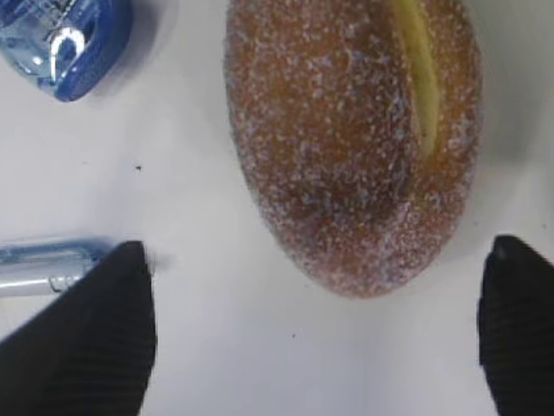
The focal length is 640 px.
Operator: How far would my fingertips travel in a straight line to get to the bread located at <355, 80>?
(1) 0.02 m
(2) 0.04 m
Robot: 2
Operator: For alignment with the blue sharpener located at <59, 21>, is a rightward move of the end effector required?
(1) No
(2) Yes
Robot: 1
Operator: Would the gripper still be short of the blue sharpener located at <59, 21> after advancing 0.04 m in the direction it points?
(1) Yes
(2) No
Robot: 1
